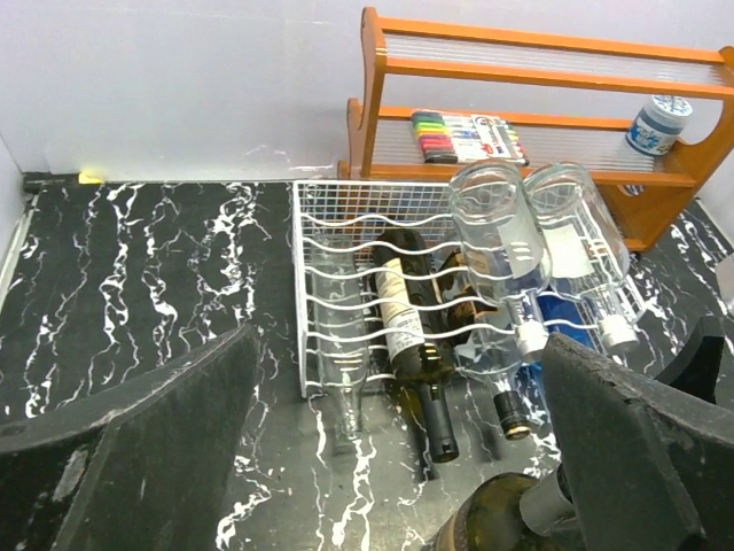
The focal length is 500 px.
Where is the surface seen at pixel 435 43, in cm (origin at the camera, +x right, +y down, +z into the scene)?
(7.6, -25.7, 54.4)

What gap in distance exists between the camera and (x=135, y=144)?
736 mm

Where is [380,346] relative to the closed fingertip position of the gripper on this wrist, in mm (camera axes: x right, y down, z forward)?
(8, 66, 453)

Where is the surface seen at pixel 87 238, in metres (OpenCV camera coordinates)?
(-0.366, -0.049, 0.677)

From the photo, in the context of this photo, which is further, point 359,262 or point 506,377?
point 359,262

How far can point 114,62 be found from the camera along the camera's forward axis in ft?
2.123

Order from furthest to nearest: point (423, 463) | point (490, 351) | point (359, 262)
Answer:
point (359, 262) → point (490, 351) → point (423, 463)

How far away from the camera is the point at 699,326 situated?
9.85 inches

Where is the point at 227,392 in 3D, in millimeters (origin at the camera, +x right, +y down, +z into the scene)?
(-36, 30, 130)

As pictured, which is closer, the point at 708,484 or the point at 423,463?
the point at 708,484

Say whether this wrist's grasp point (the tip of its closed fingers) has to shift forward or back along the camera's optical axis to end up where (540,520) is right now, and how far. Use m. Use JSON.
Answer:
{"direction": "forward", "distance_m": 0.144}

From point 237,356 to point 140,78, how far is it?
0.651 meters

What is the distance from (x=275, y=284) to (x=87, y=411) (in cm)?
58.0

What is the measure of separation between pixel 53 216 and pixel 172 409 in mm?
714

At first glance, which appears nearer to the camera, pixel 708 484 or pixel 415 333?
pixel 708 484

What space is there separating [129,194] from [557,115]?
666mm

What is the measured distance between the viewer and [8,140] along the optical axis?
2.312 ft

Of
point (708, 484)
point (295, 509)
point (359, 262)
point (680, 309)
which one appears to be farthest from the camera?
point (680, 309)

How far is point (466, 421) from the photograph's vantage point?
1.865 feet

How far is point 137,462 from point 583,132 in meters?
0.772

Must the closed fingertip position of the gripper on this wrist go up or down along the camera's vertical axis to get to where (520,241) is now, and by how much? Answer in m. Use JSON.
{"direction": "up", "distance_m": 0.055}

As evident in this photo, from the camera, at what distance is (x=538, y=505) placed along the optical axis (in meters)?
0.294

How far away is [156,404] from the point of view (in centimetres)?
9.5

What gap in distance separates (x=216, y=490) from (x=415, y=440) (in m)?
0.455

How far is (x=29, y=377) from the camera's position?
1.805 feet

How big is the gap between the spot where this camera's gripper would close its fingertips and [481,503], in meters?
0.244

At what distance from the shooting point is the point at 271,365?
0.589 m
